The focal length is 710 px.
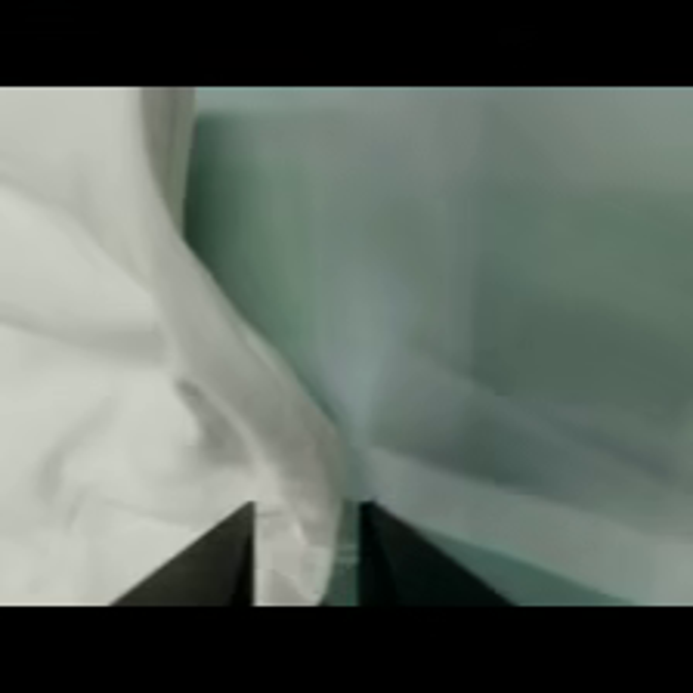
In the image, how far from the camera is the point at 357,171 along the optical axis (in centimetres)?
14.3

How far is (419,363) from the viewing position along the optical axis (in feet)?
0.499

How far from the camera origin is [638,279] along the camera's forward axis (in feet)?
0.391

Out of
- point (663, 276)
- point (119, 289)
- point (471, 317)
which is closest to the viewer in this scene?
point (663, 276)

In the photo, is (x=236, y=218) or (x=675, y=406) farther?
(x=236, y=218)

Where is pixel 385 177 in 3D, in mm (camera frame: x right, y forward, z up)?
(17, 140, 41)

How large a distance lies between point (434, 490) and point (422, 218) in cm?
6.2

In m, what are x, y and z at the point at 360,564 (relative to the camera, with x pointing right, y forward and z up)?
(0.016, 0.188, -0.047)

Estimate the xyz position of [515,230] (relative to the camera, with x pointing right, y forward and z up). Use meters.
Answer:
(0.039, 0.129, 0.028)

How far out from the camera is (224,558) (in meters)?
0.155

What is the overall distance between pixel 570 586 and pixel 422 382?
5.3 centimetres

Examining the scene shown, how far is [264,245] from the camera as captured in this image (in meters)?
0.165

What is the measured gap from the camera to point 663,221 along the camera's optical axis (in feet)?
0.373

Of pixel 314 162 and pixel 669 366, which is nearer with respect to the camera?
pixel 669 366

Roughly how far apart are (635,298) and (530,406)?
0.029m

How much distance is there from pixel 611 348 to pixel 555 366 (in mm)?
11

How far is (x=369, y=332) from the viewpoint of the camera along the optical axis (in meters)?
0.157

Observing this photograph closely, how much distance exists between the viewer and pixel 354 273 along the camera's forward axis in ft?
0.502

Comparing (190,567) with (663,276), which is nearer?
(663,276)

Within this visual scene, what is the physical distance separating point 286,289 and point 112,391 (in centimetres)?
6.0

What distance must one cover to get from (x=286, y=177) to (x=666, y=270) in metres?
0.078

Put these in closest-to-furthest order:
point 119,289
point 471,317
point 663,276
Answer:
1. point 663,276
2. point 471,317
3. point 119,289

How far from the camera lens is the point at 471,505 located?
15.8 cm
